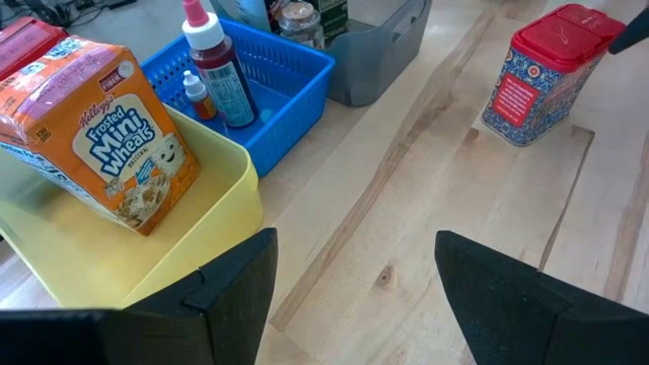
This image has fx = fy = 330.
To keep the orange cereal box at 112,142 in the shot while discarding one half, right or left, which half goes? Right.
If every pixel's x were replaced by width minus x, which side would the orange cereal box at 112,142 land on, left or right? Right.
